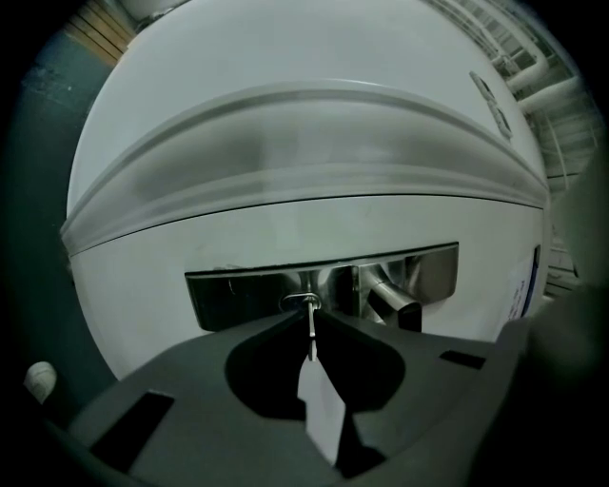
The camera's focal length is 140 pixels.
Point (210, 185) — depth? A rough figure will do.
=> Around 0.12 m.
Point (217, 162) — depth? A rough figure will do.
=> Around 0.11 m.
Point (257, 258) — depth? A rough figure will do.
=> Around 0.13 m.
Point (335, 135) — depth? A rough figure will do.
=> Around 0.11 m.
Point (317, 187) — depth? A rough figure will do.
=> Around 0.12 m.
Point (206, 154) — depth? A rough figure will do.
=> Around 0.10 m.
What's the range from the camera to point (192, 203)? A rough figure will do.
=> Around 0.12 m.
